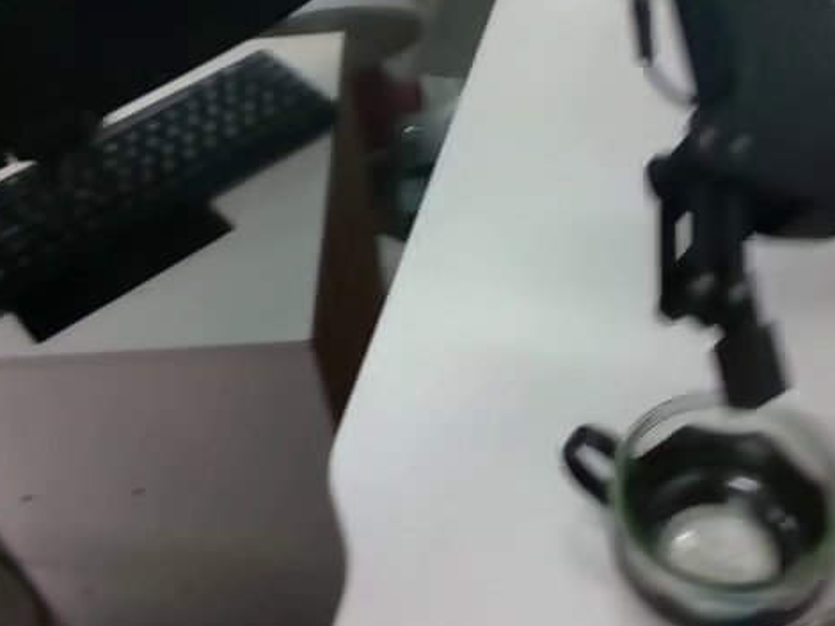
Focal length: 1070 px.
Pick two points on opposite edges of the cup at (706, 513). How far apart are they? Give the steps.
Physical size ~ 7.8 cm
Edge pixels: (617, 560), (829, 450)
Apparent size = sqrt((829 - 617)**2 + (560 - 450)**2) = 239 px
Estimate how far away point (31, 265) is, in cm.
78.0
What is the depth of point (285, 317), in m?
0.76
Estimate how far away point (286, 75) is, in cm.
90.7
